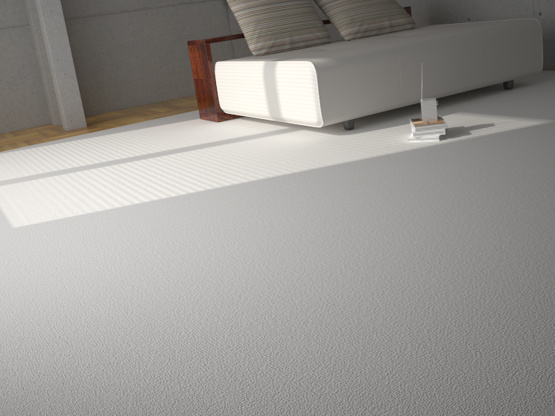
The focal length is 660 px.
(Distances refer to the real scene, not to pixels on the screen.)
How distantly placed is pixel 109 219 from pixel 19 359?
1.34 metres

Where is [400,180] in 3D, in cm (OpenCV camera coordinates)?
(59, -13, 319)

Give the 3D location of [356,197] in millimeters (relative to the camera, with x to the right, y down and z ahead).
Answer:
(360, -49, 3019)

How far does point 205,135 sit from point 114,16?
3.07m

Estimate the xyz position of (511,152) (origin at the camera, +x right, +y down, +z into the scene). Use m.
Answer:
(1.20, -0.29, 3.41)

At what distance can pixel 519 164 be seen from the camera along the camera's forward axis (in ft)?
10.4

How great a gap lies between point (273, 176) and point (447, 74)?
1.89m

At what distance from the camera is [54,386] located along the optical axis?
1.76 m

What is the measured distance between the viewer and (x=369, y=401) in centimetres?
151

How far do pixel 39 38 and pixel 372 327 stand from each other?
5984 mm

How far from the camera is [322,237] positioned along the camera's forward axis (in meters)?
2.58

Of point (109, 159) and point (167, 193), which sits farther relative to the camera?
point (109, 159)

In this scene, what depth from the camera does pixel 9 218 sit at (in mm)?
3516

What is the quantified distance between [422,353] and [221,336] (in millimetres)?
570

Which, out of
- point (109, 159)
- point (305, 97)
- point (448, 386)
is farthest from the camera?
point (109, 159)

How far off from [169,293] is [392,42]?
3.21 metres

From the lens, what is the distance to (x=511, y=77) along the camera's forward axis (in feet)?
16.7

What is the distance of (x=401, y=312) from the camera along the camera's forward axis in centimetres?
189

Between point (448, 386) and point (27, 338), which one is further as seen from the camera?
point (27, 338)

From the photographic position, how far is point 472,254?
222 centimetres

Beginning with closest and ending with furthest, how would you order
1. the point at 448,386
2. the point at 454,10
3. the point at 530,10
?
the point at 448,386
the point at 530,10
the point at 454,10

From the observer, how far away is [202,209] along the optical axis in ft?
10.4
